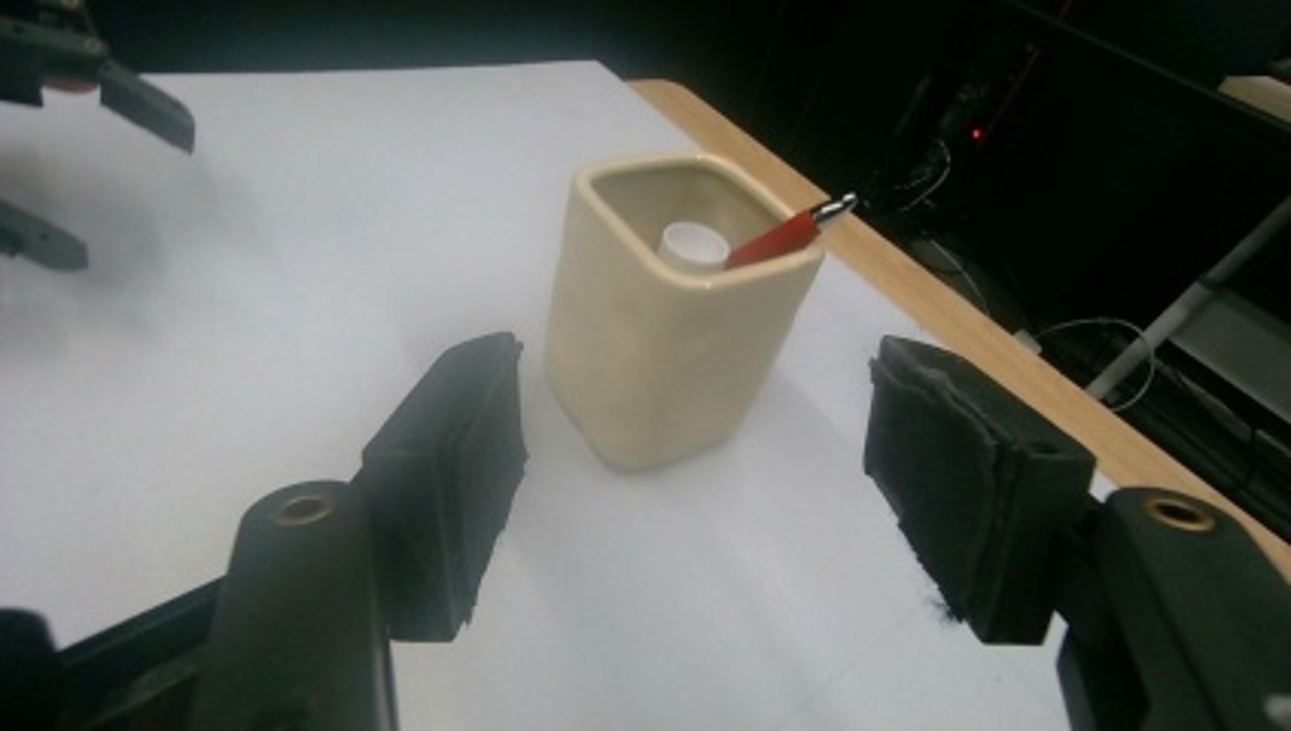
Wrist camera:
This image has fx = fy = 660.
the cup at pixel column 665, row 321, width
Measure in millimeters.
93 mm

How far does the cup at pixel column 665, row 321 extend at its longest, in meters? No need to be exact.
0.13 m

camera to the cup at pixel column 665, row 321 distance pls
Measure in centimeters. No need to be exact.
22 cm

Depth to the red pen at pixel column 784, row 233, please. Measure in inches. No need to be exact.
10 in

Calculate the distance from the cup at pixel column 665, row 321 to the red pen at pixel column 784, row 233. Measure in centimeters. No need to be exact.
6 cm

